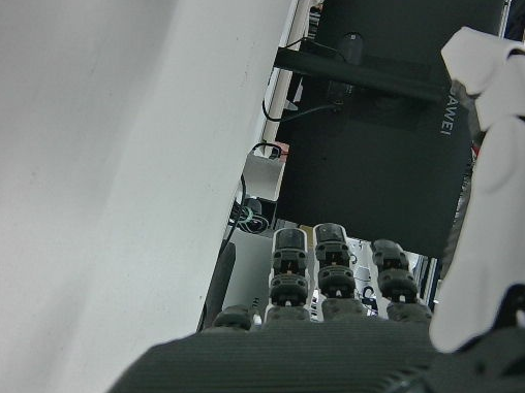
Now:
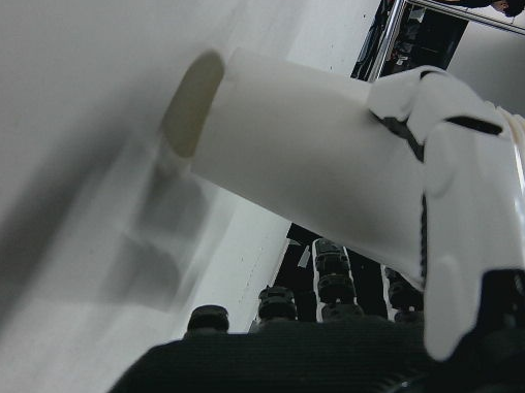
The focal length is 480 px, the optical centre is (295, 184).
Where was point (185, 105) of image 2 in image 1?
out of view
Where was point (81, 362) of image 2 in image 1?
[135, 20]
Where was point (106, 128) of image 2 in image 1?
out of view
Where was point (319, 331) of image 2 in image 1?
on the gripper
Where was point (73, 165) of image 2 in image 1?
out of view
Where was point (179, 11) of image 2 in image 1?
out of view
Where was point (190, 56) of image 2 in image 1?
out of view
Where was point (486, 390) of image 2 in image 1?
on the gripper
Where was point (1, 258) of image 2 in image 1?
out of view
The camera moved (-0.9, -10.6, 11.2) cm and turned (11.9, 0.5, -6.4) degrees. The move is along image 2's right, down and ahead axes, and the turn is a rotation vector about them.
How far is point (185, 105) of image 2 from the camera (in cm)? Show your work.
In image 1: out of view, so can't triangulate
Depth by eye ≈ 17.7 cm
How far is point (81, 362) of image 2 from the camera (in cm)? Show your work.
In image 1: (135, 20)
Lens distortion: small
With the camera's turn undone = (135, 20) rotated by (-11.9, -0.5, 6.4) degrees = (151, 109)
Parallax in y = 109 − 362 = -253 px
Pixels from centre = 109 − 184 = -75 px
Depth = (focal length × move down − pixels from centre × move ahead) ÷ parallax = (480 × (-10.6) − (-75) × 11.2) ÷ (-253) = (-5088 − (-840)) ÷ (-253) = -4248 ÷ (-253) = 16.8 cm
